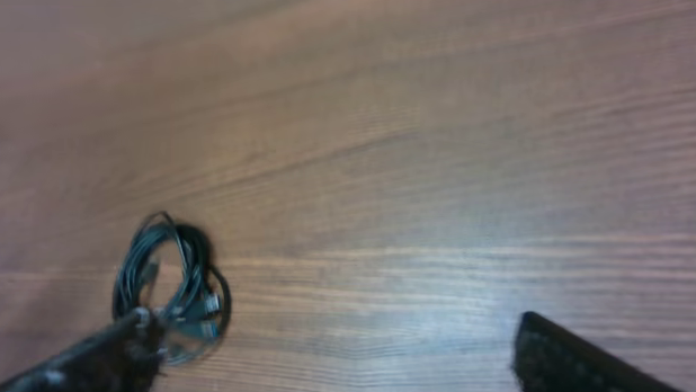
pixel (x=11, y=372) observed depth = 0.39 m
pixel (x=70, y=127) distance from lens = 0.56 m
pixel (x=99, y=241) minus pixel (x=213, y=345) depth = 0.10 m
pixel (x=121, y=88) depth = 0.56 m
pixel (x=492, y=50) depth value = 0.37 m
pixel (x=172, y=269) camera depth = 0.38 m
